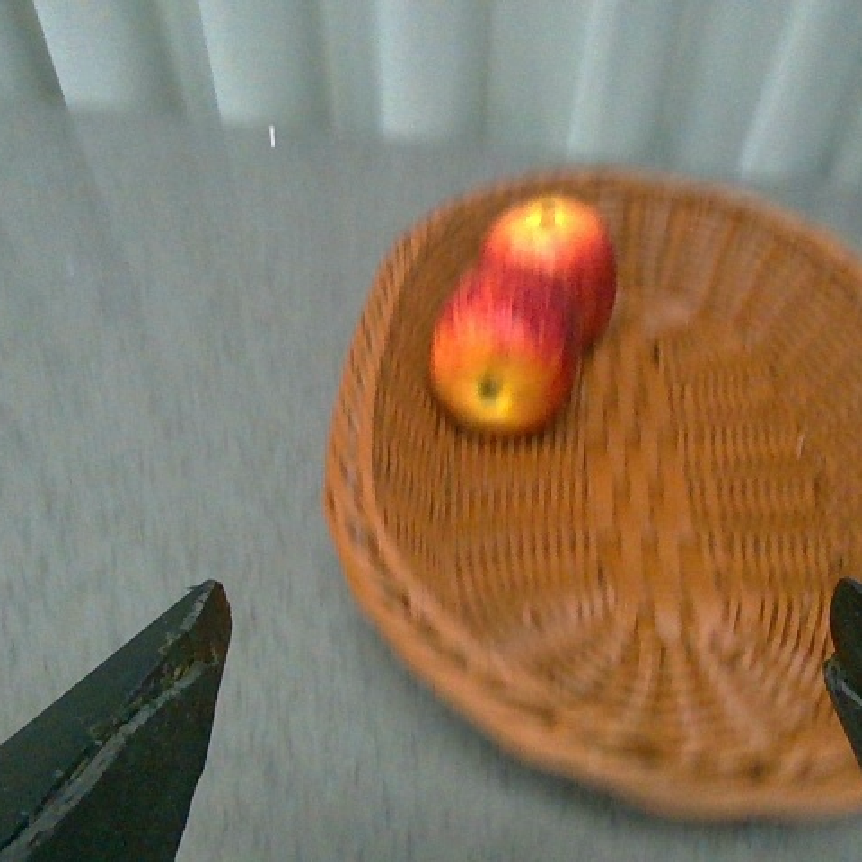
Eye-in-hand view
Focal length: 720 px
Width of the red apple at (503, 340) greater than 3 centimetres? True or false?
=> true
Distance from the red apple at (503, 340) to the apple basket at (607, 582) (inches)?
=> 4.0 inches
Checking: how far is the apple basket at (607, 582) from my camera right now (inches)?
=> 10.5 inches
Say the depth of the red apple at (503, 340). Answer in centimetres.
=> 28.3 centimetres
